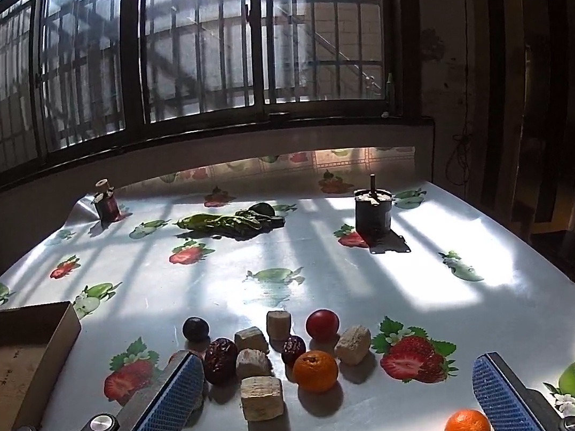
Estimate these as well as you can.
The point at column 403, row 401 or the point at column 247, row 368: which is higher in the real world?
point at column 247, row 368
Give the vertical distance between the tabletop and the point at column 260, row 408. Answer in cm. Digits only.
2.0
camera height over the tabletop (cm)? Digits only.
21.3
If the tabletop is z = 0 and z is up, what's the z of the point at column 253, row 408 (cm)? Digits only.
2.0
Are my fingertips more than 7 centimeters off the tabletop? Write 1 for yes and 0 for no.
1
